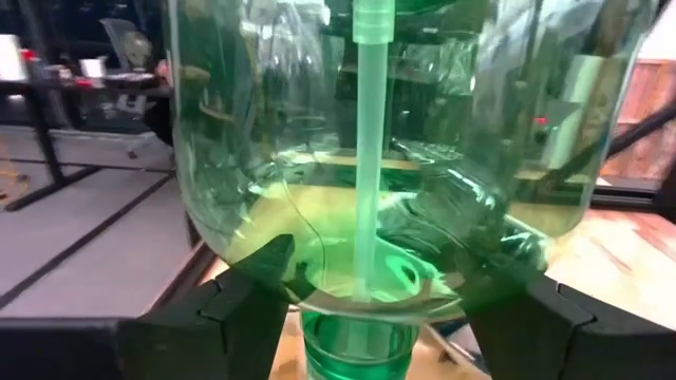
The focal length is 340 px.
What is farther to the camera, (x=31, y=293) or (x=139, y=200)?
(x=139, y=200)

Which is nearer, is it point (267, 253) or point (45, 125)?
point (267, 253)

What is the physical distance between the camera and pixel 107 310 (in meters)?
1.393

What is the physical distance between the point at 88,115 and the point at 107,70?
1452 millimetres

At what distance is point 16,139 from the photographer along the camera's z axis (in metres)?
2.962

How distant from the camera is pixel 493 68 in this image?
2.42 inches

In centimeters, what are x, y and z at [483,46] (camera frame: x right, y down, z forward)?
(2.5, -2.6, 6.0)

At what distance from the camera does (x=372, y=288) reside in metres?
0.073

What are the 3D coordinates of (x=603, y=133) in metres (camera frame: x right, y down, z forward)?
(0.053, -0.012, 0.068)

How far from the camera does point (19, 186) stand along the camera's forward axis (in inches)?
89.43

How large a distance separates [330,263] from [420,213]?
0.071ft

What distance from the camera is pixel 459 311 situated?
77mm

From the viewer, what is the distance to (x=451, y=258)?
2.79 inches

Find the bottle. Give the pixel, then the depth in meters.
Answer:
(391,158), 0.066 meters

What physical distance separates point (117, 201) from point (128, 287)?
3.039ft

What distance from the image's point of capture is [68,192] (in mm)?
2270

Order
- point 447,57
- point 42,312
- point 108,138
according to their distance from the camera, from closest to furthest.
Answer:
point 447,57
point 42,312
point 108,138

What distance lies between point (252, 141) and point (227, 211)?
17 mm
